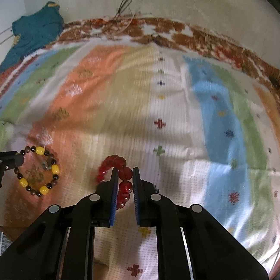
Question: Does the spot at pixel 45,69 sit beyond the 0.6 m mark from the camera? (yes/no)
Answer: no

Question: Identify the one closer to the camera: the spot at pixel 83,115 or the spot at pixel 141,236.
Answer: the spot at pixel 141,236

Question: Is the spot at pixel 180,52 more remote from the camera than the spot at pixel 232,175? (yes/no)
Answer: yes

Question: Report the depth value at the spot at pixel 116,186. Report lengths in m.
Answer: 0.094 m

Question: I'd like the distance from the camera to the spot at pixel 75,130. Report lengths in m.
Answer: 0.194 m

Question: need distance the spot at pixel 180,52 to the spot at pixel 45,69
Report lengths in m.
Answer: 0.477 m

